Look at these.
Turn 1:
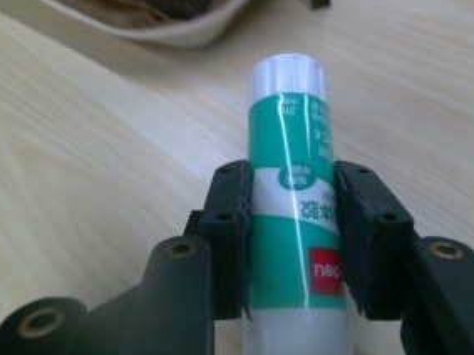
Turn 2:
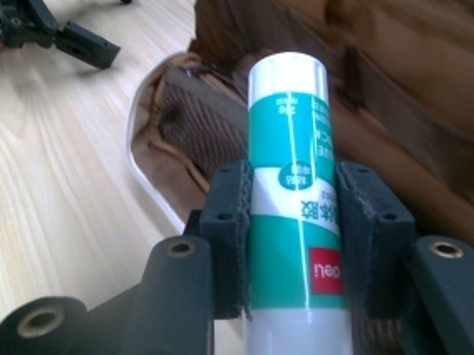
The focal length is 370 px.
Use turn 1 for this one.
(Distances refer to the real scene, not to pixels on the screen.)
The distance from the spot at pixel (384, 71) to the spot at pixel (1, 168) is 17 centimetres.
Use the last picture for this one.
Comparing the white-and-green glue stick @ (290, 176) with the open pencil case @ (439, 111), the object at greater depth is the open pencil case.
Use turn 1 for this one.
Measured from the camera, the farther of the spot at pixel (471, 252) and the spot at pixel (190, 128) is the spot at pixel (190, 128).
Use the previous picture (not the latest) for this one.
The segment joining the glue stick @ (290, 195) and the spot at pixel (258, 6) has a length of 13 centimetres.
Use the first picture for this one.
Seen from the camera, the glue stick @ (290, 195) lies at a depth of 9 centimetres.
